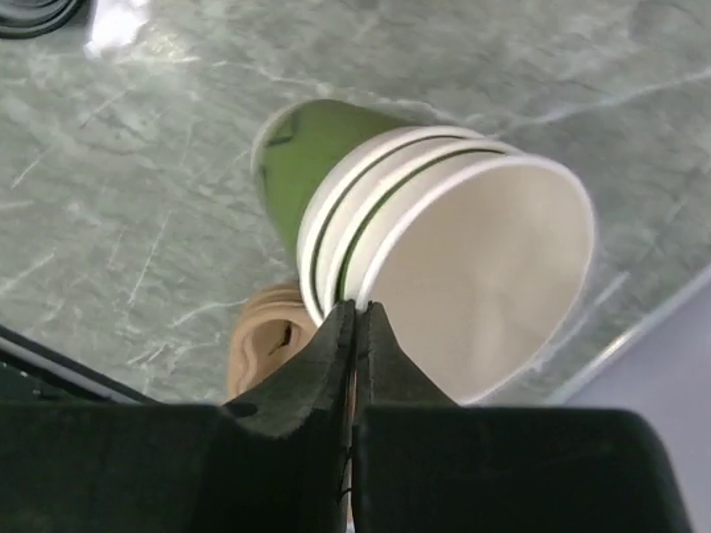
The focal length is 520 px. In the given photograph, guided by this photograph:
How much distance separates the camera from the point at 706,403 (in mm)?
348

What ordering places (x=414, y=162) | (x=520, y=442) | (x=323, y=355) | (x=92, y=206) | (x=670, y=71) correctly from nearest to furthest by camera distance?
(x=520, y=442) < (x=323, y=355) < (x=414, y=162) < (x=670, y=71) < (x=92, y=206)

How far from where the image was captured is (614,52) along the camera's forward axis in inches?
10.84

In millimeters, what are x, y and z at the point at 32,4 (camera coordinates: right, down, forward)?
(-167, -135, 268)

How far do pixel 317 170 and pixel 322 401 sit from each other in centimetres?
12.2

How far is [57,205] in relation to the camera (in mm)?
348

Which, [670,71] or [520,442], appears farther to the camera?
[670,71]

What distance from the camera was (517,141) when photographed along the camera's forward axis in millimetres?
306

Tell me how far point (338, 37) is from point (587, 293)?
0.237m

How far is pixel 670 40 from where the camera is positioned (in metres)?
0.270

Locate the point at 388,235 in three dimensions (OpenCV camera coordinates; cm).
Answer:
(0.9, -0.8, 13.3)

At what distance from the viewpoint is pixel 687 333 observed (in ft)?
1.225

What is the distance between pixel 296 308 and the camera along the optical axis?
302 millimetres

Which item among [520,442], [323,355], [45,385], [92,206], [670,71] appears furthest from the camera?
[45,385]

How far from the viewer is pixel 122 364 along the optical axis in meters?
0.419

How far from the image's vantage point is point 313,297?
6.61 inches

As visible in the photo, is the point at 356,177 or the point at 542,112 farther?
the point at 542,112

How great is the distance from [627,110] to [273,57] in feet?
0.677

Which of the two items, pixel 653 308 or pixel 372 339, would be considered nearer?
pixel 372 339

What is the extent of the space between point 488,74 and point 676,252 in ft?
0.586

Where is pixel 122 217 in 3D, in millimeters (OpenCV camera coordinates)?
(-155, -33, 350)

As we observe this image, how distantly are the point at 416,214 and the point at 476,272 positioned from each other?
66mm

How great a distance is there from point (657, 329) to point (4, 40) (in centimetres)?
45.0
